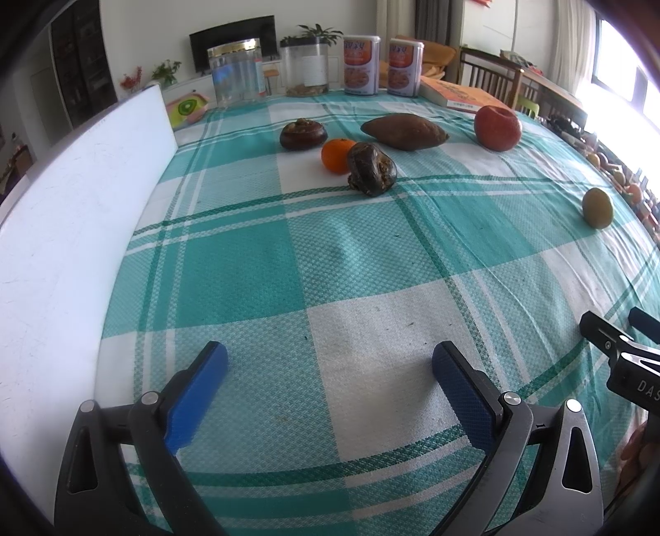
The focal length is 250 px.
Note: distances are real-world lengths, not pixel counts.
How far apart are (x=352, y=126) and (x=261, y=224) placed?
0.19m

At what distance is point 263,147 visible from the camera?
240 mm

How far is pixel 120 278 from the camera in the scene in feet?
0.46

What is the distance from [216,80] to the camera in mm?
307

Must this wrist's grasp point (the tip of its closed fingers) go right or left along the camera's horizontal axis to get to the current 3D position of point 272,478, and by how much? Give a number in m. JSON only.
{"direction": "left", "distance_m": 0.022}

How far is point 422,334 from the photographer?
11.6 centimetres

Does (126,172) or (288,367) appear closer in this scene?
(288,367)

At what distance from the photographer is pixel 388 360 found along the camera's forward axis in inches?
4.27

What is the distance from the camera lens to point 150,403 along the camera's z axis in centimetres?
6.0

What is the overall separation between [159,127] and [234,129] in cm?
10.6

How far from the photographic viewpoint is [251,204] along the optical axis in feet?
0.59

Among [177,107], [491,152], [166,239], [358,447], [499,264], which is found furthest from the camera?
[177,107]

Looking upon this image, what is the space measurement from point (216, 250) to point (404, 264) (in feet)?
0.38

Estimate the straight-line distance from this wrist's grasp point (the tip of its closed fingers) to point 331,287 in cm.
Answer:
2.8

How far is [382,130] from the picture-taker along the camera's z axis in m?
0.22

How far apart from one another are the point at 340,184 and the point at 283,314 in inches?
4.59

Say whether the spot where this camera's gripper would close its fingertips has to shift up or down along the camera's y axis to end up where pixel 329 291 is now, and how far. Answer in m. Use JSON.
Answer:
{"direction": "up", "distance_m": 0.025}

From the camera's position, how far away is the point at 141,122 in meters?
0.17

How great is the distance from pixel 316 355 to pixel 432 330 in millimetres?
58

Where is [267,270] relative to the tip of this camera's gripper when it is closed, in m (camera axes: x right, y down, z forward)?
(-0.034, -0.036, 0.011)

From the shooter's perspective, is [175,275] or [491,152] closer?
[175,275]

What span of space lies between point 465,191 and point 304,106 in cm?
27.6

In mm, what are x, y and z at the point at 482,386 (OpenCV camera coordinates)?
(53, 39, 69)

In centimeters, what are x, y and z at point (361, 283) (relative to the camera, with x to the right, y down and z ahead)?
(1.9, 0.5, 13.5)

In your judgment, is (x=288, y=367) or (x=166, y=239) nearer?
(x=288, y=367)

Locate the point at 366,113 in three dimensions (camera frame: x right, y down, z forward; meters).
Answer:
(0.055, -0.222, 0.301)

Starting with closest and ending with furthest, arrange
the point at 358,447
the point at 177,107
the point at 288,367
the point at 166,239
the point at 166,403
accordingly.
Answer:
the point at 166,403 < the point at 358,447 < the point at 288,367 < the point at 166,239 < the point at 177,107
